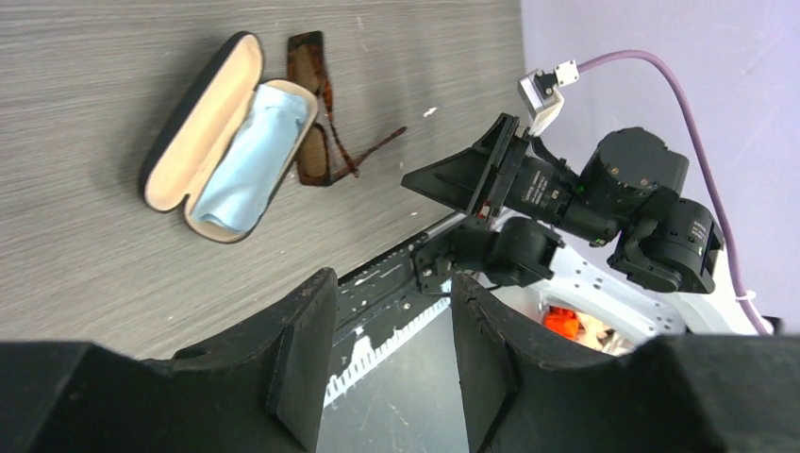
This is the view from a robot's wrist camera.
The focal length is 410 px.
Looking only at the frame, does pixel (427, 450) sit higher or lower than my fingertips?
lower
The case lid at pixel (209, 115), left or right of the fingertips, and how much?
14.8 cm to the left
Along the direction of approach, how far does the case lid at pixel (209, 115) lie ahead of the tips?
19.3 cm
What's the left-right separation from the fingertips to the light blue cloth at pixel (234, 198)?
13.5 cm to the left
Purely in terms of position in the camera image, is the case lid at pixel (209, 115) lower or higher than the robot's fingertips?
higher
